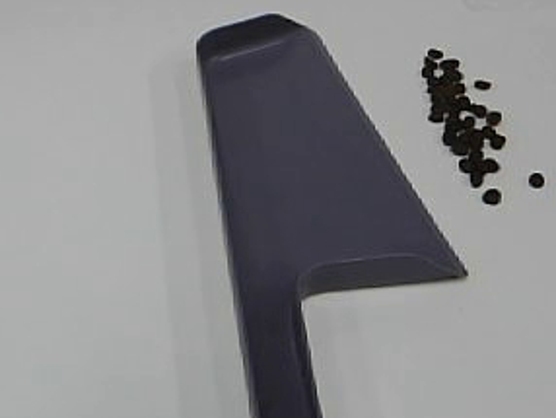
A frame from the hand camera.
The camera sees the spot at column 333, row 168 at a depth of 0.52 meters.
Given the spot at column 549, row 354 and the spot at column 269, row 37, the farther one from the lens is the spot at column 269, row 37.
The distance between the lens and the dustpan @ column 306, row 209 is 0.50 meters.
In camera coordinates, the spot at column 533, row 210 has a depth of 0.51 meters.
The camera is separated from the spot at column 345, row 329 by 0.46 meters.
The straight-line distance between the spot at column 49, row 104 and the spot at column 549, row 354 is 0.31 meters.
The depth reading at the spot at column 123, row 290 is 0.47 meters.
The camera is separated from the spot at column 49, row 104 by 0.56 meters.
